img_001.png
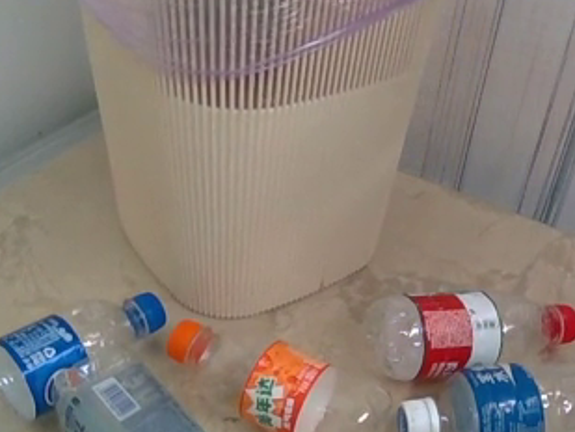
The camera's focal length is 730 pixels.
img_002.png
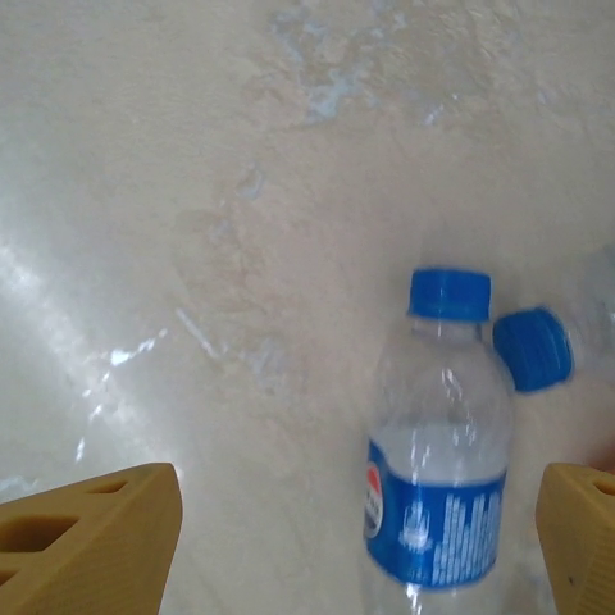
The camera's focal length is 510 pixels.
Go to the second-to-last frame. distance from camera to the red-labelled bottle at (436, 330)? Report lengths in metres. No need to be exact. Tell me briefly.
The red-labelled bottle at (436, 330) has a depth from the camera of 0.51 meters.
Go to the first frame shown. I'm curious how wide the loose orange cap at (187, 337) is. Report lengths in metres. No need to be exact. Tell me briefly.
Edge to edge, the loose orange cap at (187, 337) spans 0.03 meters.
